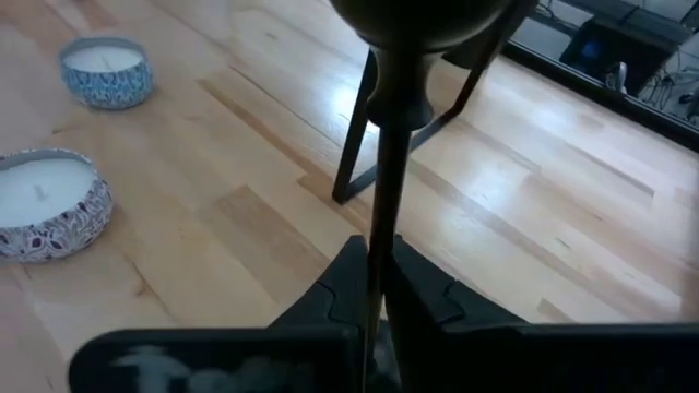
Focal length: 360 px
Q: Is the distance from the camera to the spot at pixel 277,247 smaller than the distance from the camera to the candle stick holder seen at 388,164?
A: no
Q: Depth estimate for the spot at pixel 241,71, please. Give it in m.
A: 0.359 meters
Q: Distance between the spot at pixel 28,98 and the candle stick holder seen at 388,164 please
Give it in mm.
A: 331 millimeters
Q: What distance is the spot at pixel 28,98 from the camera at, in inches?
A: 10.9 inches
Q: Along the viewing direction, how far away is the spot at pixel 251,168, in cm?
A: 27.1 centimeters
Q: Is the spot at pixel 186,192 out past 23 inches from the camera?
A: no
